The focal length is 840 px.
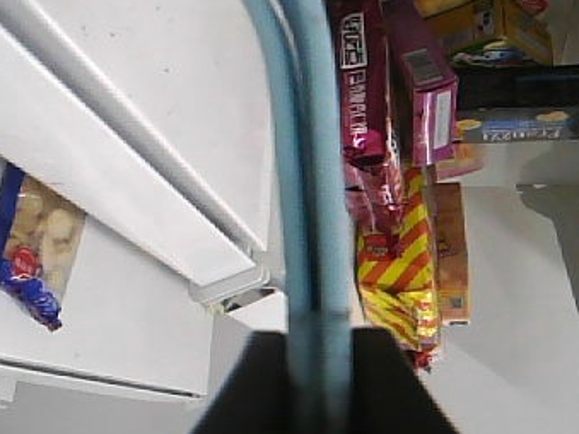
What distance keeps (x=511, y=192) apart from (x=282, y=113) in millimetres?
1193

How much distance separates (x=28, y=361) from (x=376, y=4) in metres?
0.448

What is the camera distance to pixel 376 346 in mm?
113

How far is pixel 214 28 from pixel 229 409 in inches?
10.76

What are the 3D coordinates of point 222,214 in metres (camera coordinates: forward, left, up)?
(0.353, 0.027, 0.001)

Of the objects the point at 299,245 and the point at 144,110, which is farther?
the point at 144,110

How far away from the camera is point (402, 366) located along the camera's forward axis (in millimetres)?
108

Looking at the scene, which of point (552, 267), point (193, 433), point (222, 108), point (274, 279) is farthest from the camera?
point (552, 267)

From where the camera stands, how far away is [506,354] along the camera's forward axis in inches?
48.61

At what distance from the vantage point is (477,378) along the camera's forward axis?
124.2cm

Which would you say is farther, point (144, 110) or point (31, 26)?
point (144, 110)

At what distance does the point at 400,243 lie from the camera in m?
0.658

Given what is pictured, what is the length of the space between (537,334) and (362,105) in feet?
2.579

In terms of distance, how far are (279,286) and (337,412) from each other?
13.02 inches

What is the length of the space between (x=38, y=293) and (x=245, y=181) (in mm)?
427

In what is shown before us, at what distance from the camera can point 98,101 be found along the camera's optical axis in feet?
0.774

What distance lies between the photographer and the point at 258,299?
0.410m

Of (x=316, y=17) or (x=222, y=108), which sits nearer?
(x=316, y=17)

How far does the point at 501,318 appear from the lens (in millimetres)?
1240

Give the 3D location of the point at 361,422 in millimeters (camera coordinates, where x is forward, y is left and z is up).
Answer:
(94, -8, -22)

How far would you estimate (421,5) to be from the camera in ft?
2.304

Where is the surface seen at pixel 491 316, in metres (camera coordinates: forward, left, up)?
(1.243, -0.297, -0.147)

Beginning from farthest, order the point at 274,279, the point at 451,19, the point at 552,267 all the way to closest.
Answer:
the point at 552,267 → the point at 451,19 → the point at 274,279
